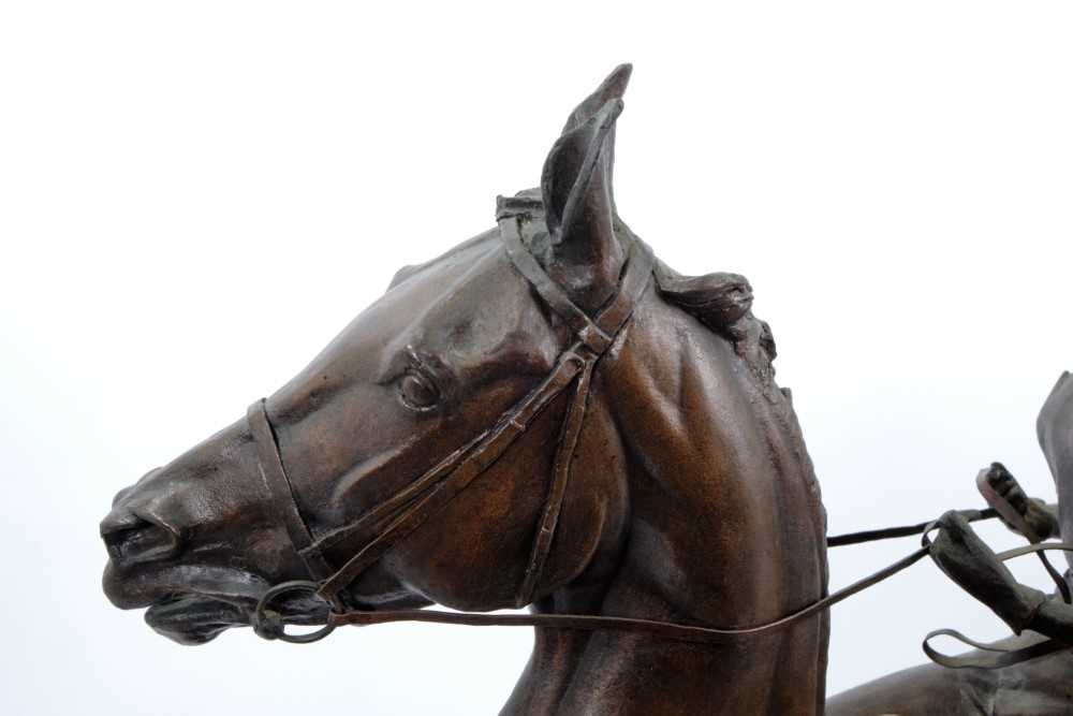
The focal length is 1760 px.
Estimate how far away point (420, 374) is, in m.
0.425
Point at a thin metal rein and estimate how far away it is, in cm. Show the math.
Position in the image: (620, 620)
Edge pixels: (328, 620), (925, 552)
Apparent span = √((925 - 328)² + (620 - 552)²) = 601 px
Real span ≈ 15.0 cm
Depth = focal length · real span / apparent span = 1760 · 15.0 / 601 = 43.9 cm
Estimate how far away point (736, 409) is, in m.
0.435
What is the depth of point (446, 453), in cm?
42.7
